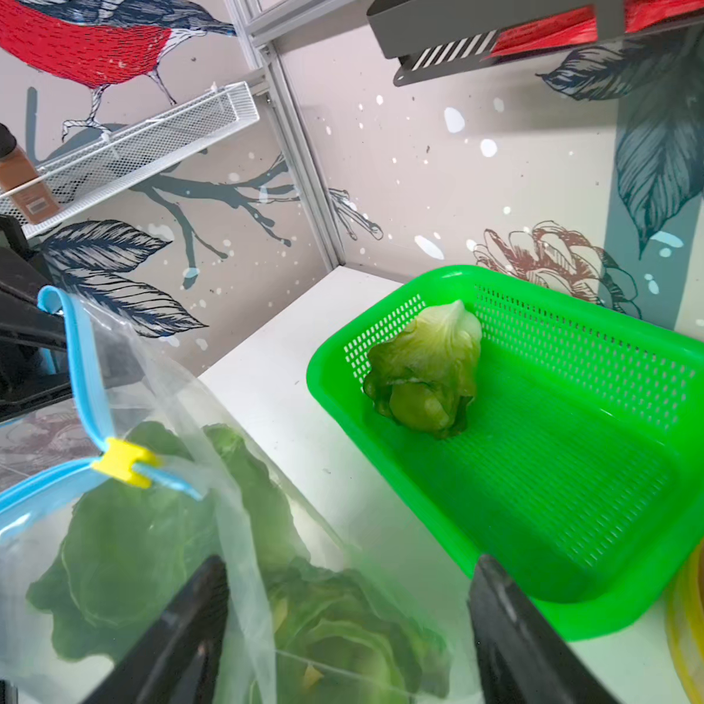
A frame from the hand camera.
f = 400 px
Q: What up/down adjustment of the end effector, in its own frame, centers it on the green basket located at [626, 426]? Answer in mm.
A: You'd move 155 mm down.
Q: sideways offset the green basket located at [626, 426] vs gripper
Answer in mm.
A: Probably 279 mm to the right.
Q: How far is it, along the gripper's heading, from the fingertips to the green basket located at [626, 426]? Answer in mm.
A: Looks like 261 mm.
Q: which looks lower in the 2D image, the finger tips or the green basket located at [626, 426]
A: In the 2D image, the finger tips appear lower than the green basket located at [626, 426].
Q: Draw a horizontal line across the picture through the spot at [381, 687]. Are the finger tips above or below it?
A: The finger tips appear above the spot at [381, 687] in the picture.
